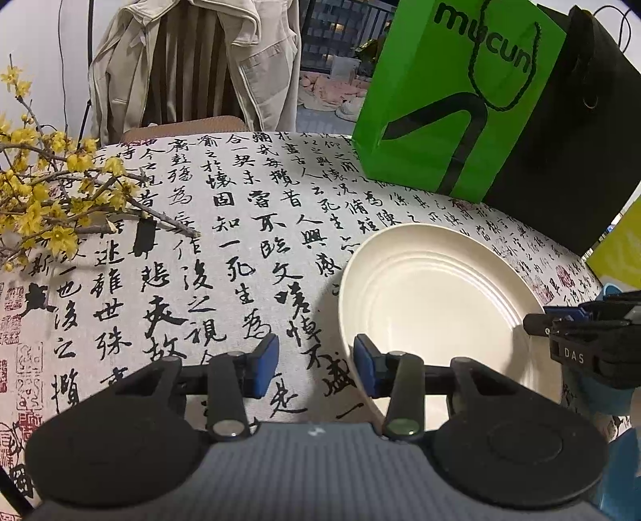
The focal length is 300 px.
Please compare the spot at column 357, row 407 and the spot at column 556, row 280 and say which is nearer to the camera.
The spot at column 357, row 407
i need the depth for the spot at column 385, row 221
Approx. 11.3 inches
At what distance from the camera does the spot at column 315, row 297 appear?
Approx. 8.3 inches
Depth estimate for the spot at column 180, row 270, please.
Approx. 7.8 inches
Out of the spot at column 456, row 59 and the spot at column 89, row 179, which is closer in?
The spot at column 89, row 179
